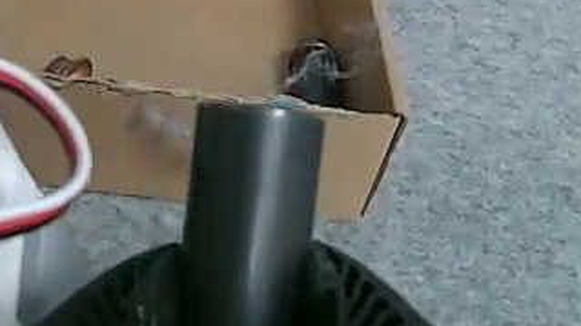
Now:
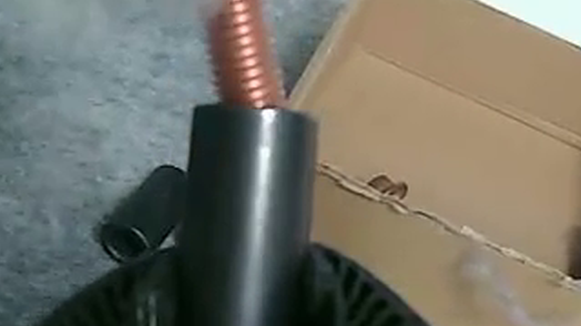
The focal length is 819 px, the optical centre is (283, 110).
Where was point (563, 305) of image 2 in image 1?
hidden
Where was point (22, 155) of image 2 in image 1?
out of view
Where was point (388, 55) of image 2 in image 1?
out of view
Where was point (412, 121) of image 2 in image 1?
out of view
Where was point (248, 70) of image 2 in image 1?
moved
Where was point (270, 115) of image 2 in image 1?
moved
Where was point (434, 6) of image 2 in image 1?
out of view
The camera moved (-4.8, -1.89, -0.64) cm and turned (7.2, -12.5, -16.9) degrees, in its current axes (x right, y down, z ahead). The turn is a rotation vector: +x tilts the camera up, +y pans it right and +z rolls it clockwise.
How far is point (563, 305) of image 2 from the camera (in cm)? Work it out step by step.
In image 1: hidden, so can't triangulate
Depth by eye ≈ 25.0 cm
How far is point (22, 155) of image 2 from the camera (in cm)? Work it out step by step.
In image 1: out of view, so can't triangulate
Depth by eye ≈ 28.1 cm
